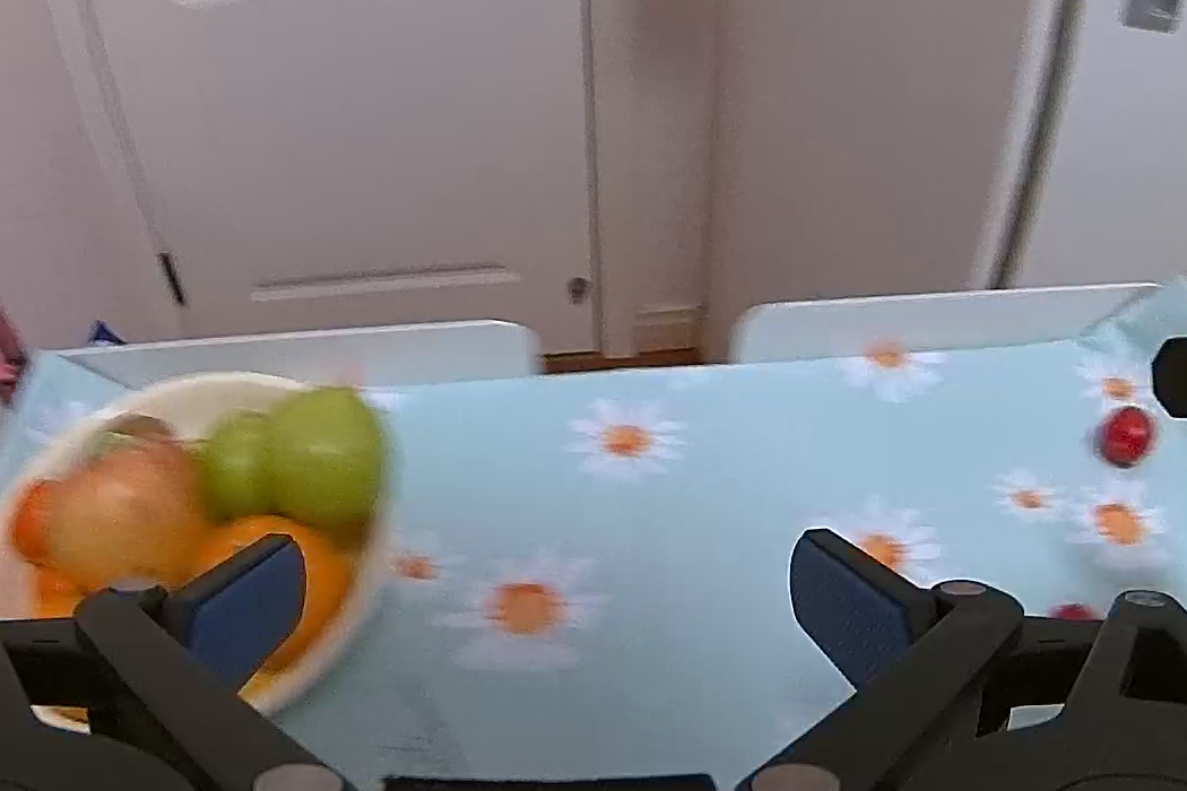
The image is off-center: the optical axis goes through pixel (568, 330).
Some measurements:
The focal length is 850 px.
Please provide the camera-relative position of the green apple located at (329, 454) as an (x, y, z) triple in centimetres, using the convention x right, y down, z forward. -> (-8.3, 3.9, 31.1)
